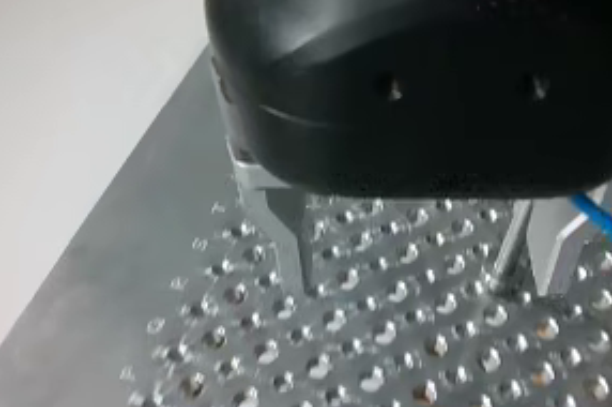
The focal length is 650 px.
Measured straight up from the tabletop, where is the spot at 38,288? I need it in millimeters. 0
